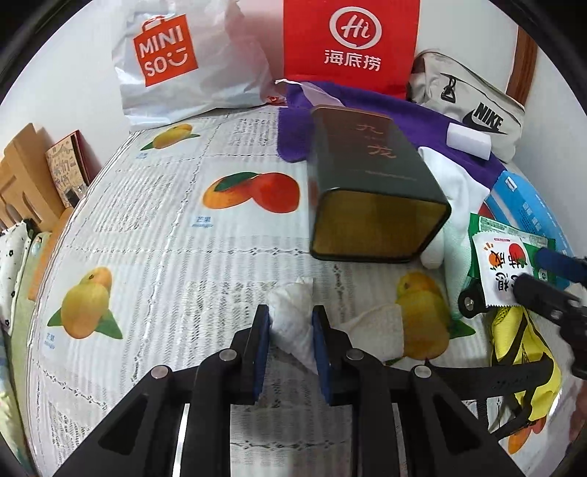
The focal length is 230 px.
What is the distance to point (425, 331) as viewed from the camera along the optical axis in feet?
0.39

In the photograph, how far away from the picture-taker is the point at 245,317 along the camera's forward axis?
125 millimetres

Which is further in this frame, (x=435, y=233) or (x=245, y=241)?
(x=245, y=241)

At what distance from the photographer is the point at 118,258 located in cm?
14.3

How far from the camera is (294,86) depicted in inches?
9.83

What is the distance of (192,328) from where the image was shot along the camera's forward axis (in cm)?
11.9

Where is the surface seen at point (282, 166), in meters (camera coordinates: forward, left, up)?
(0.206, 0.007, 0.086)

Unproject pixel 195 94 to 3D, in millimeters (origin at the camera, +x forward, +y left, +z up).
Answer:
(233, 131, 221)

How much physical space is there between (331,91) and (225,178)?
25.7cm

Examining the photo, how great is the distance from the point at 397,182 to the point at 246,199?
4.66 inches

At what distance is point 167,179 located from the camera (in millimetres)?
195

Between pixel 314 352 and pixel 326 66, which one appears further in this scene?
pixel 326 66

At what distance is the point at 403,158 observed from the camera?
117 millimetres

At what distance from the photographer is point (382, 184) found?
101mm

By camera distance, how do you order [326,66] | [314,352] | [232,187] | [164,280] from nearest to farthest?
[314,352] < [164,280] < [232,187] < [326,66]

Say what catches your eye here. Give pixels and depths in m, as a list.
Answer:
- white tissue (291,315): 0.108 m
- dark tin (371,191): 0.099 m

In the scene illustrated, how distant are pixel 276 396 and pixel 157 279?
0.11 meters

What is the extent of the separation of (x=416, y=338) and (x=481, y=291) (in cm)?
6.5
